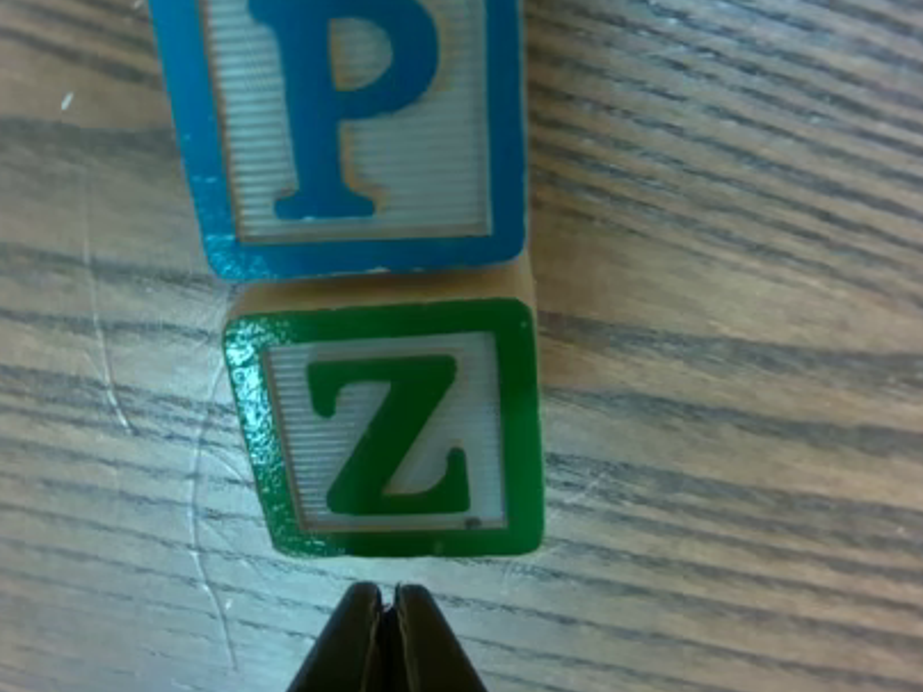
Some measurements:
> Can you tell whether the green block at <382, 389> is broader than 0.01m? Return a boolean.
True
